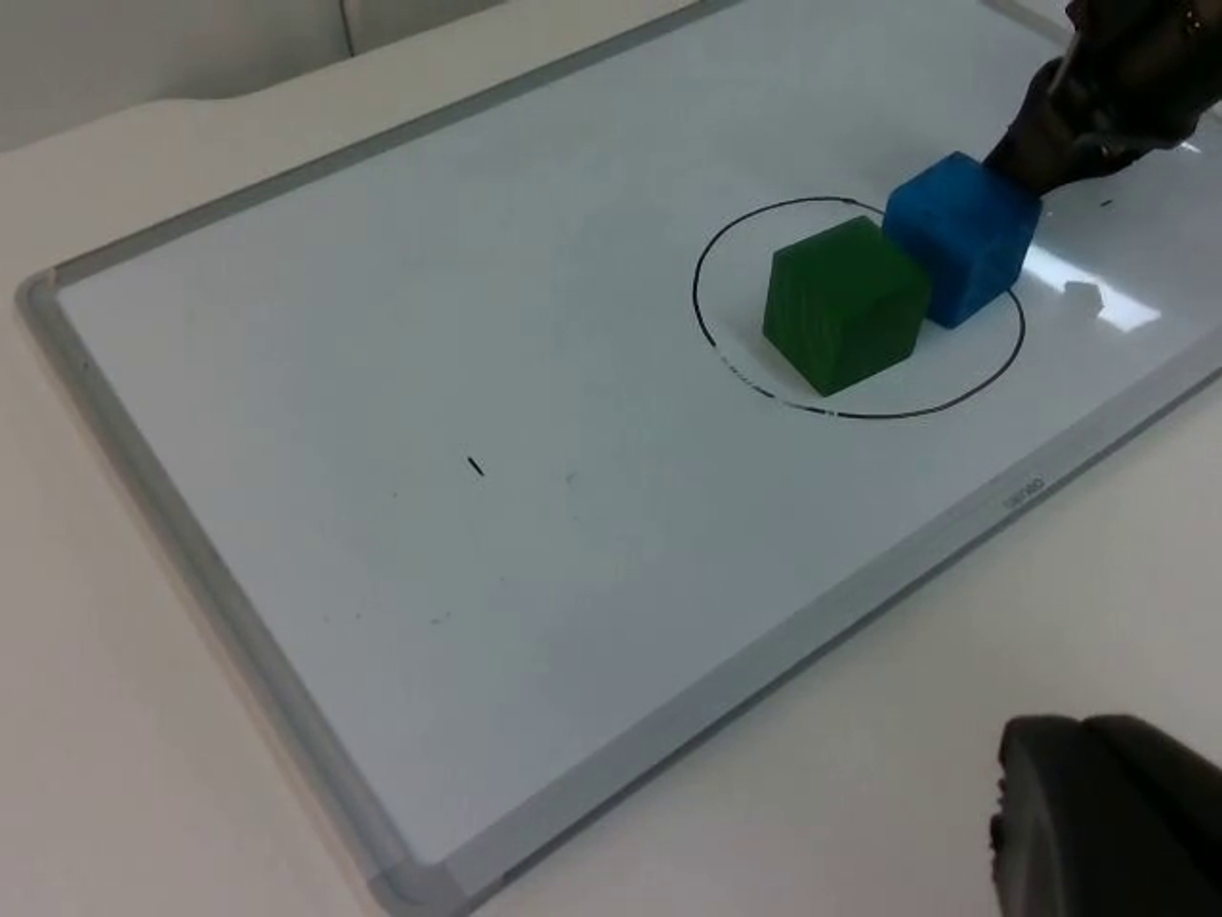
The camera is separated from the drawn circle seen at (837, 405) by 51.6 centimetres.
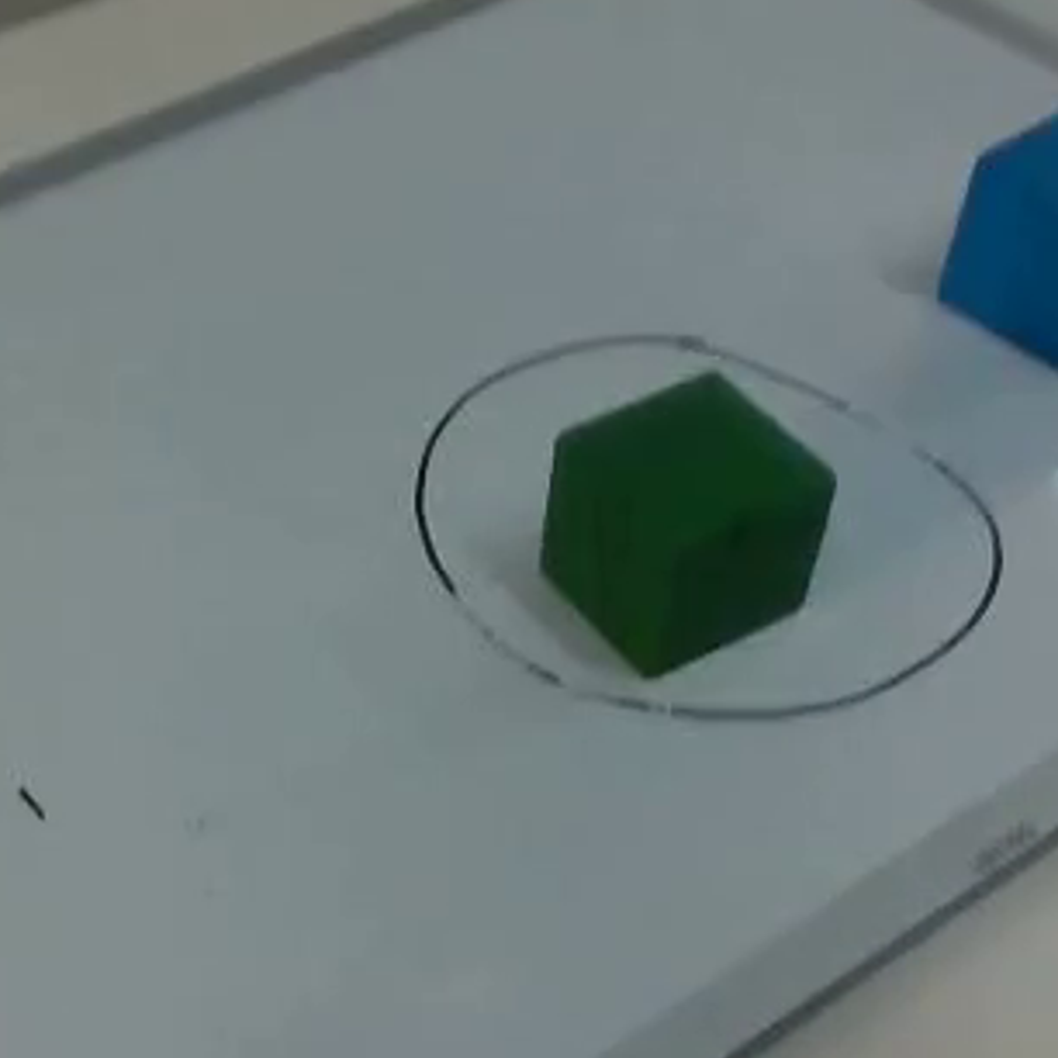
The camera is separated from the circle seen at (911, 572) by 55.7 centimetres.
